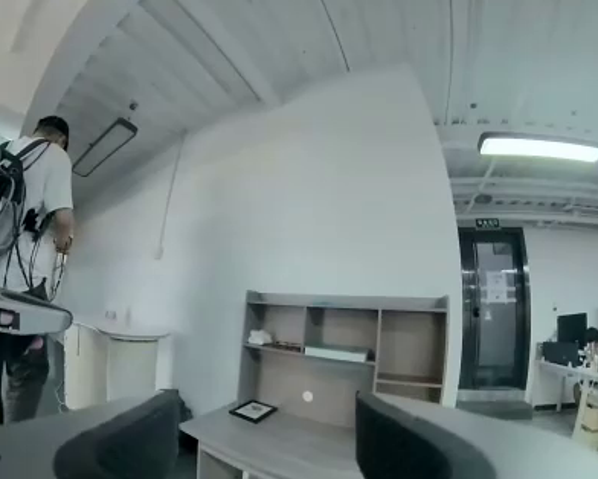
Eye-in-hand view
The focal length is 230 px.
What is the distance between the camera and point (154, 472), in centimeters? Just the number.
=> 4
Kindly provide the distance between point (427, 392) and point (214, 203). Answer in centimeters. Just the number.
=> 162
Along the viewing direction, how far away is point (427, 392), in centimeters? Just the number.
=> 76
